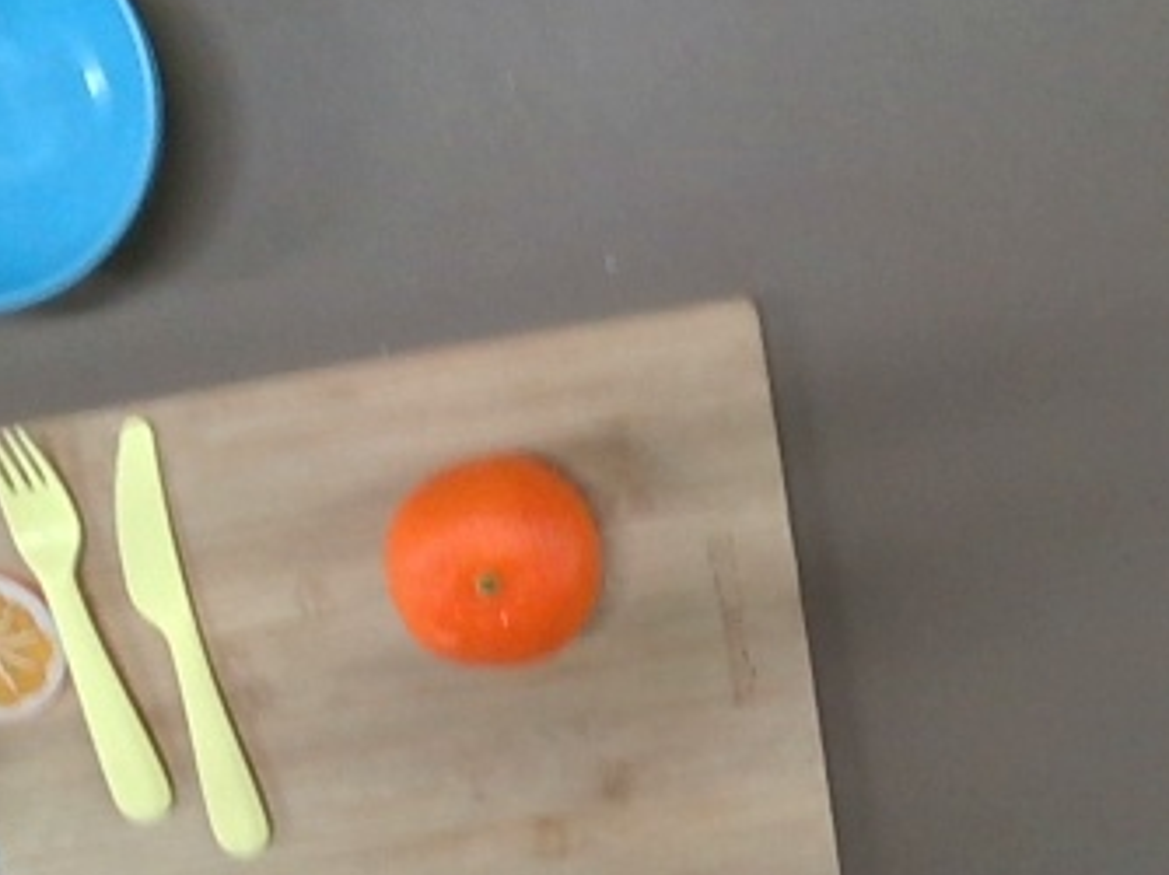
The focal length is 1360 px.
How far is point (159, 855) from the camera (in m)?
0.541
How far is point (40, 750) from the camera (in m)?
0.528
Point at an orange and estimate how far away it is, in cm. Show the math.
Position in the image: (502, 558)
Edge pixels: (383, 560), (603, 560)
Size in the image = 603 - 383 = 220 px
Actual size ≈ 7.6 cm
Depth = focal length · actual size / size in the image = 1360 · 7.6 / 220 = 47.0 cm
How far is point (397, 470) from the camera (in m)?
0.502
